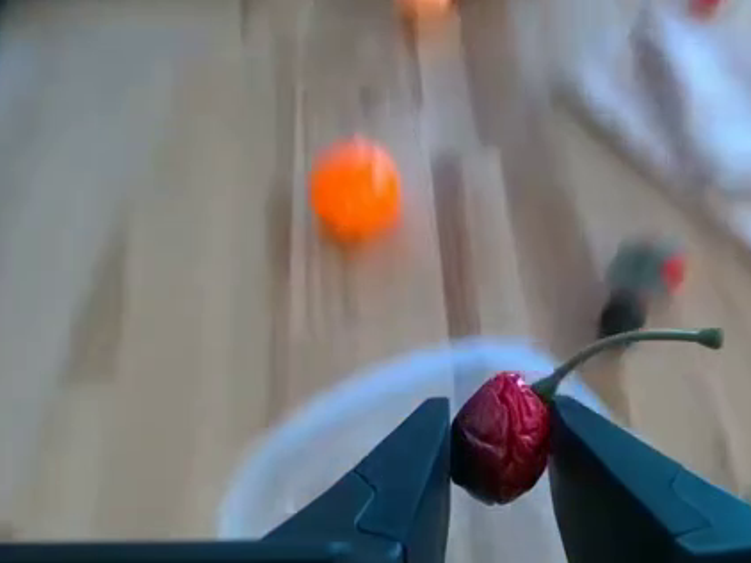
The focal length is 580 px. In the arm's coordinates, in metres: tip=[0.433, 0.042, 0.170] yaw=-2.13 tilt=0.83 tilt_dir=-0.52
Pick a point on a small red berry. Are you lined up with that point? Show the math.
Small red berry: pixel (500, 426)
Going straight down, the gripper lands at: (508, 421)
Error right in the image ≈ -0.002 m
Error up in the image ≈ -0.005 m
Image right, in the arm's axes = (cos(yaw), sin(yaw)) = (cos(-2.13), sin(-2.13)) = (-0.531, -0.848)
Image up, in the arm's axes = (-sin(yaw), cos(yaw)) = (0.848, -0.531)
Move = error right × image right + error up × image up = -0.002 × (-0.531, -0.848) + (-0.005) × (0.848, -0.531) = (-0.003, 0.004) m
Target = tip + move = (0.433, 0.042) + (-0.003, 0.004) = (0.430, 0.046) m
Length of the move = √((-0.003)² + 0.004²) = 0.005 m
Lined up (within 0.02 m)? 0.005 < 0.02, so yes
